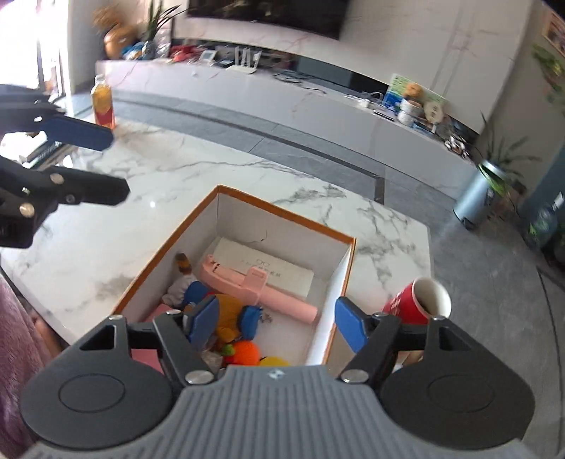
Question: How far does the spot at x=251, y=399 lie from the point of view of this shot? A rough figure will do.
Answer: It's roughly 5 centimeters from the lens.

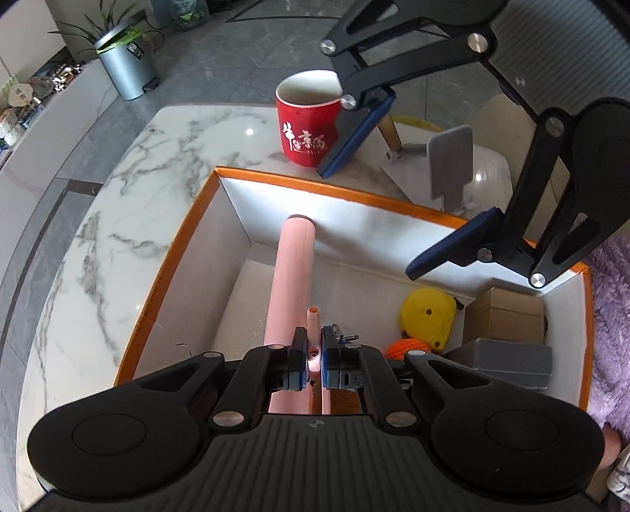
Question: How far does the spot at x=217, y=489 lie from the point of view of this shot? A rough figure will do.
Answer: It's roughly 4 centimeters from the lens.

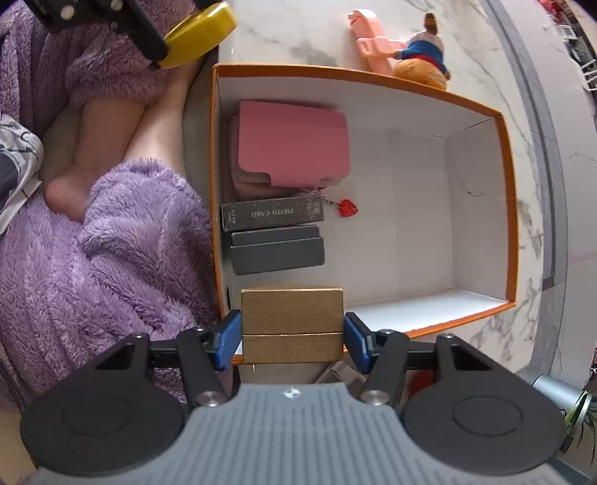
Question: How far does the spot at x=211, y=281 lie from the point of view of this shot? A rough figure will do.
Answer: It's roughly 24 centimeters from the lens.

